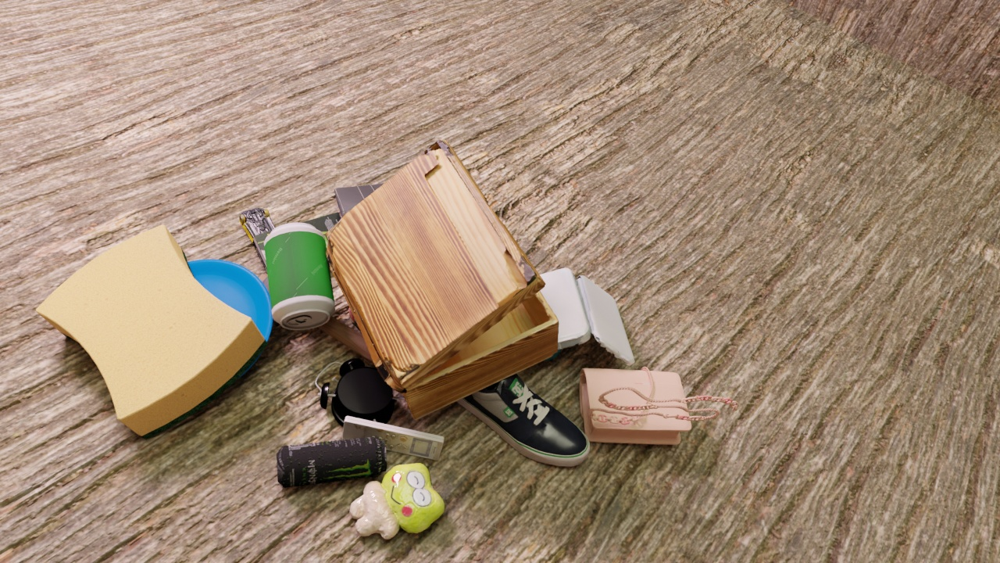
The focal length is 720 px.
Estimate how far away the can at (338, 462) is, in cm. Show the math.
Endpoints: (277, 467), (385, 455)
Physical size ≈ 14.3 cm
Apparent size = √((385 - 277)² + (467 - 455)²) = 109 px
Distance = focal length × physical size / apparent size = 720 × 14.3 / 109 = 94.5 cm
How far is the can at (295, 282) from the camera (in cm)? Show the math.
Endpoints: (291, 222), (306, 330)
Physical size ≈ 15.7 cm
Apparent size = √((306 - 291)² + (330 - 222)²) = 109 px
Distance = focal length × physical size / apparent size = 720 × 15.7 / 109 = 103.7 cm
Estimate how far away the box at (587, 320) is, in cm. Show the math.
Endpoints: (542, 274), (632, 363)
Physical size ≈ 20.7 cm
Apparent size = √((632 - 542)² + (363 - 274)²) = 127 px
Distance = focal length × physical size / apparent size = 720 × 20.7 / 127 = 117.4 cm
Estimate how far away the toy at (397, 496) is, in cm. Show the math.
Endpoints: (357, 532), (437, 492)
Physical size ≈ 11.5 cm
Apparent size = √((437 - 357)² + (532 - 492)²) = 89 px
Distance = focal length × physical size / apparent size = 720 × 11.5 / 89 = 93.0 cm
